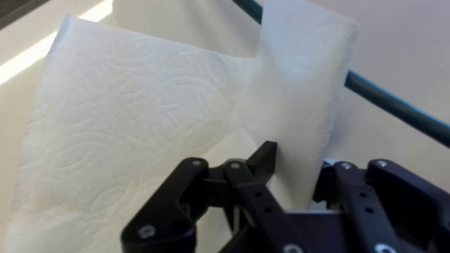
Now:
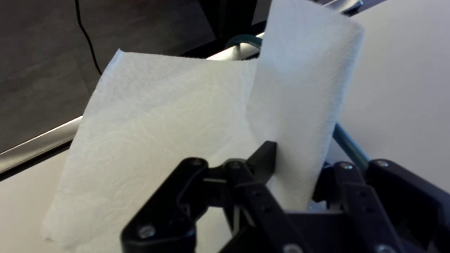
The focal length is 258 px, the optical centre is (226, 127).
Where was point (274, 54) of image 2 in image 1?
moved
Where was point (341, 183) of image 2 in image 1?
on the gripper
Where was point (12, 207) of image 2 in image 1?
out of view
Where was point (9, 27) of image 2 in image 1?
out of view
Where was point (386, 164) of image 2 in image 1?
on the gripper
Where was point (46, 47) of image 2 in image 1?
out of view
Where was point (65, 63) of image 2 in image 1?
out of view
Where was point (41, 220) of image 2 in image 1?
out of view
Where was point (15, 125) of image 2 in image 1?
out of view
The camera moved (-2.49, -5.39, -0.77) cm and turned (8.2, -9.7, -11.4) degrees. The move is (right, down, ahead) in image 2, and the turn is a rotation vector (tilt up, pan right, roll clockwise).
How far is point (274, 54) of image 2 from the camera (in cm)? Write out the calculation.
Match in image 1: it moved, so can't triangulate
Depth ≈ 15.3 cm
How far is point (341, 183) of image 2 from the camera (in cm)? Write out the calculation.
Match in image 1: it moves with the camera, so can't triangulate
Depth ≈ 10.7 cm
